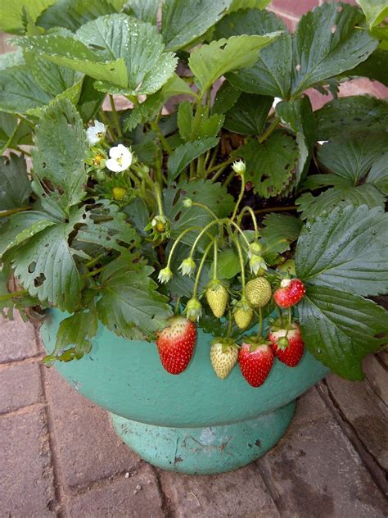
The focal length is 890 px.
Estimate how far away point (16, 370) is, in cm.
127.8
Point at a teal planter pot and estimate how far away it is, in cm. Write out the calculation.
Pixel: (186, 401)
Edges: (56, 366), (286, 425)
Span in the image = √((286 - 56)² + (425 - 366)²) = 237 px
Physical span ≈ 23.6 cm
Depth = focal length · physical span / span in the image = 890 · 23.6 / 237 = 88.6 cm
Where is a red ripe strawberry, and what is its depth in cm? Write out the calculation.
Pixel: (177, 344)
Edges: (171, 373), (182, 316)
Span in the image = √((182 - 171)² + (373 - 316)²) = 58 px
Physical span ≈ 5.0 cm
Depth = focal length · physical span / span in the image = 890 · 5.0 / 58 = 76.7 cm
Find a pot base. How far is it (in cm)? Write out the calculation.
Pixel: (205, 442)
Edges: (127, 445), (281, 437)
Span in the image = √((281 - 127)² + (445 - 437)²) = 154 px
Physical span ≈ 18.6 cm
Depth = focal length · physical span / span in the image = 890 · 18.6 / 154 = 107.5 cm
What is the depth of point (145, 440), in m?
1.088
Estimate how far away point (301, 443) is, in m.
1.128
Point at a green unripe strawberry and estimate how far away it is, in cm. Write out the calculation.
Pixel: (223, 357)
Edges: (222, 379), (223, 341)
Span in the image = √((223 - 222)² + (379 - 341)²) = 38 px
Physical span ≈ 3.3 cm
Depth = focal length · physical span / span in the image = 890 · 3.3 / 38 = 77.3 cm
